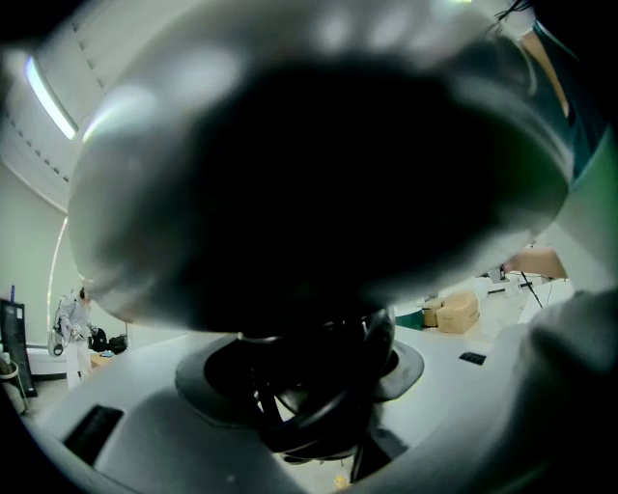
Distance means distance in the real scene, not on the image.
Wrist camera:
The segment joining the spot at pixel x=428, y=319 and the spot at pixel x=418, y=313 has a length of 0.31 meters.
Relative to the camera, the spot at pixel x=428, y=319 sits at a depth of 2.56 meters.
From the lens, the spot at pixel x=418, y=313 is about 2.66 meters away.
